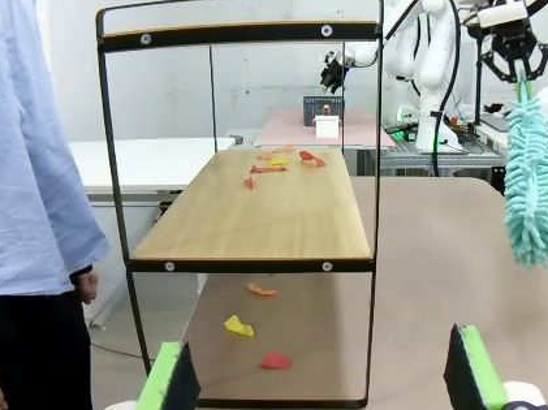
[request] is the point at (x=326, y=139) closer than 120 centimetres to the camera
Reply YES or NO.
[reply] NO
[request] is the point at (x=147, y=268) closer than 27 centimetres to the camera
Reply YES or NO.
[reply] NO
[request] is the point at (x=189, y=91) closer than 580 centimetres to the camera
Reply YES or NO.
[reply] YES
